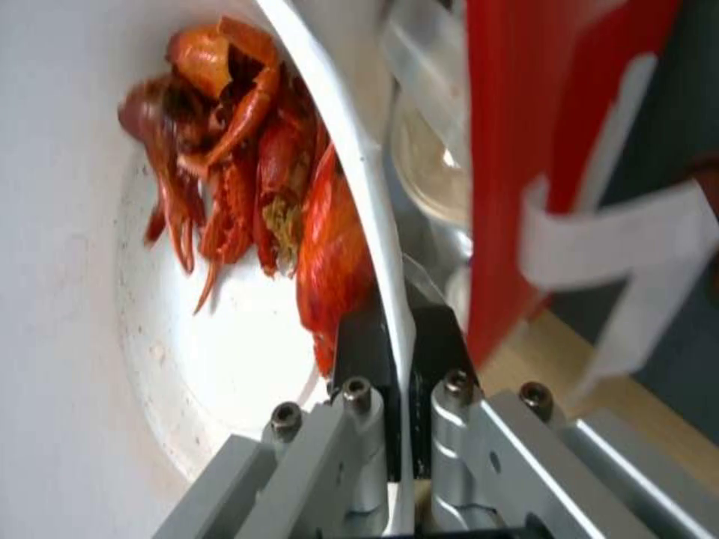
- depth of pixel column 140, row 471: 20.3 cm
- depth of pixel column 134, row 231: 21.0 cm
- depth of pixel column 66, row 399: 19.6 cm
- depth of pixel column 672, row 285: 36.2 cm
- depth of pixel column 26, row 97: 16.6 cm
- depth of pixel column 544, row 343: 49.8 cm
